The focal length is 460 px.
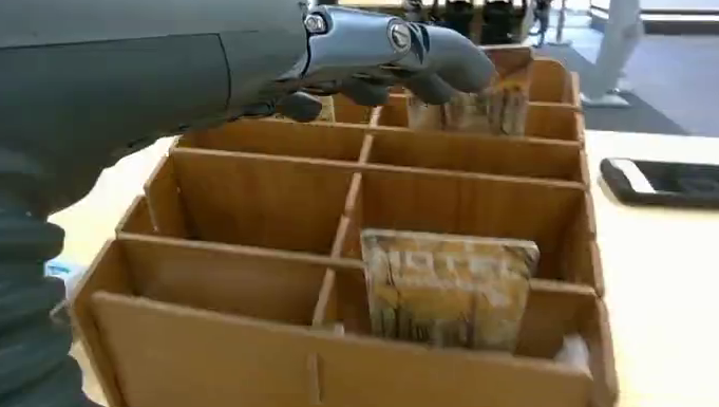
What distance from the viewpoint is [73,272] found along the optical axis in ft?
0.895

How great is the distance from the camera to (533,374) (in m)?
0.145

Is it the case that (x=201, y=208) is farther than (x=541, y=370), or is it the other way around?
(x=201, y=208)

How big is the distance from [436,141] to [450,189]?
0.027m

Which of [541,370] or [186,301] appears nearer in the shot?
[541,370]

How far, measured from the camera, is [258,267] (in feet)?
0.614

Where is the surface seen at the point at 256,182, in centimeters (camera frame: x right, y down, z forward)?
(-5.0, -1.0, 22.4)

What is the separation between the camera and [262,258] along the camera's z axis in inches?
7.28

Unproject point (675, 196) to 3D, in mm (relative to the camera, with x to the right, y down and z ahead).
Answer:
(262, -6, 363)

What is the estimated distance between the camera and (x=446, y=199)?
0.666ft

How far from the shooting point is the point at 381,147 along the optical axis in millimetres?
221

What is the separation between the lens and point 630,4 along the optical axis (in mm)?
2362

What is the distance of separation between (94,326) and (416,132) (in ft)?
0.531

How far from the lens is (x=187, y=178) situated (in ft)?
0.765

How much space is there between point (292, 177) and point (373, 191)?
0.129 ft

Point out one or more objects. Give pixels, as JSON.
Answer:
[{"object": "card", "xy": [448, 287]}]

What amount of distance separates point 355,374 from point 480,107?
125 mm

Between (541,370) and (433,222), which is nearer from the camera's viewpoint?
(541,370)
